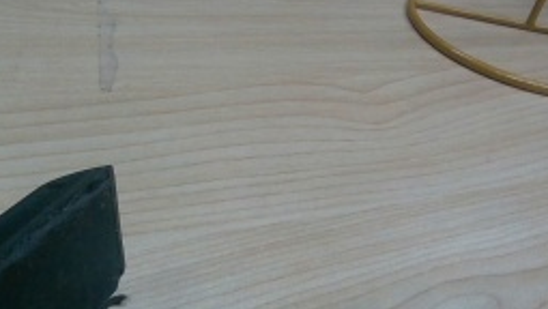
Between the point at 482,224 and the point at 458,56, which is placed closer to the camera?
the point at 482,224

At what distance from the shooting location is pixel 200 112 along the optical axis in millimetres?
211

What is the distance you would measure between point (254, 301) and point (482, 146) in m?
0.13

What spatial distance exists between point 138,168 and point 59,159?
0.03 metres

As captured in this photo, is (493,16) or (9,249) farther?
(493,16)

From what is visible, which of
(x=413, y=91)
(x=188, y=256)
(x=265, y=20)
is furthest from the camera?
(x=265, y=20)

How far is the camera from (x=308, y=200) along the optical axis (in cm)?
17.4

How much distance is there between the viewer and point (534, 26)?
294 millimetres

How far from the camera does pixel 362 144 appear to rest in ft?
0.66

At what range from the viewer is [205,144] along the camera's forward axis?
19.5 cm

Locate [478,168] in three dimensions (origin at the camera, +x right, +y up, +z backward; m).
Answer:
(0.087, -0.006, -0.193)

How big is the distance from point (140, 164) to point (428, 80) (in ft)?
0.50

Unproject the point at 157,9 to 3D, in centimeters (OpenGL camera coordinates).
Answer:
(-6.8, 8.6, -28.3)

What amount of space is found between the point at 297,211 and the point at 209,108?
0.07 meters

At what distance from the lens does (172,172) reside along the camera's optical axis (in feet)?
0.60

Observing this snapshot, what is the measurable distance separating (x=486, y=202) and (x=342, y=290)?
0.07m

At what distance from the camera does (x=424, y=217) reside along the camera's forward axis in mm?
171

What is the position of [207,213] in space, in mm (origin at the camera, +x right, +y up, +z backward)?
(-24, -21, -167)

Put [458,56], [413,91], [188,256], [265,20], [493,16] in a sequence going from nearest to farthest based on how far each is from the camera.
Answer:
[188,256], [413,91], [458,56], [265,20], [493,16]

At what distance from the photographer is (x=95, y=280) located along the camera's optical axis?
0.267 ft

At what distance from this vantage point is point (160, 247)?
0.15 metres

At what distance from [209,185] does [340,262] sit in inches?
2.27

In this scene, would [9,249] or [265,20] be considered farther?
[265,20]
